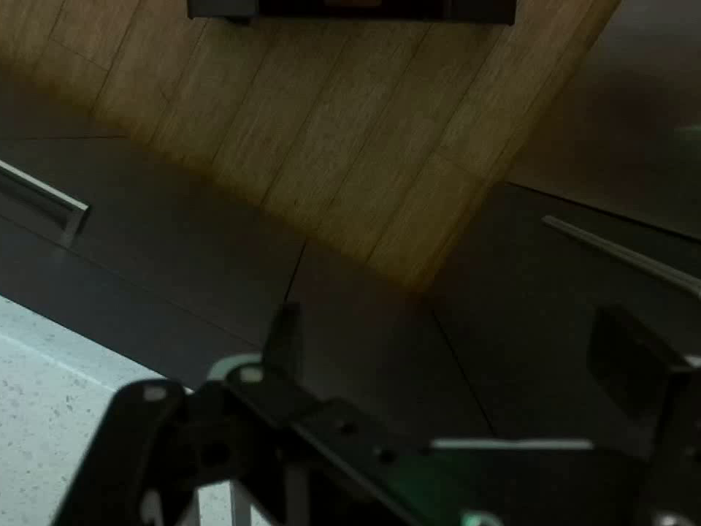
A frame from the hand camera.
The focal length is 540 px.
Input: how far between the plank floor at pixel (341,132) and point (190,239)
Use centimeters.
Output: Somewhere around 61.0 centimeters.
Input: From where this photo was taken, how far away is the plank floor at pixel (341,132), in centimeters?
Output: Close to 124.3 centimeters.
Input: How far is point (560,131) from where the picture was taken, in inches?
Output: Maybe 42.7 inches.
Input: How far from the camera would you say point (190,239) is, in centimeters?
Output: 73.3 centimeters.
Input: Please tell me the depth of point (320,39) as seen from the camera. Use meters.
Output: The depth is 1.206 meters.
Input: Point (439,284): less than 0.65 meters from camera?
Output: no
